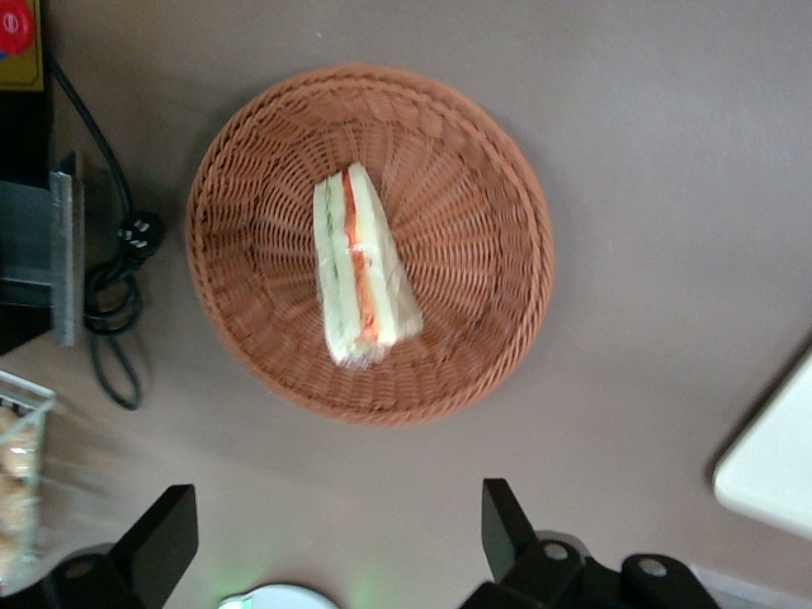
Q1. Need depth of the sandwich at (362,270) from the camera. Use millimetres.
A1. 346mm

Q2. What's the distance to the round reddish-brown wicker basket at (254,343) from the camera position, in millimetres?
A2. 442mm

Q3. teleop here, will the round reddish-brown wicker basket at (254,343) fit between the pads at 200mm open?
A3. nope

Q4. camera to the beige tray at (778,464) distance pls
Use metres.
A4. 0.47m

